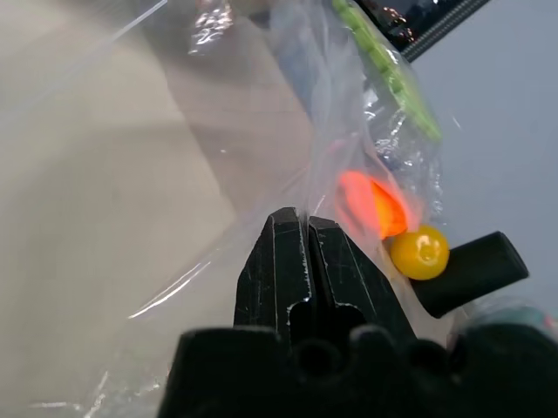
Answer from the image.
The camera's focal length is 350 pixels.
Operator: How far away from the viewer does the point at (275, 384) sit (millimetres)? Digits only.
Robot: 51
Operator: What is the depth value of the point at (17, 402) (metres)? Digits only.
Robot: 0.113
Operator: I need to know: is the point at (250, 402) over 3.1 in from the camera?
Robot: No
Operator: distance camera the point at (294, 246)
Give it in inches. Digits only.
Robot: 2.9
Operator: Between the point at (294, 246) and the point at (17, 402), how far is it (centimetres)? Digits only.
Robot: 11.3
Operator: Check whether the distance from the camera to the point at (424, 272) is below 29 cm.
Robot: No
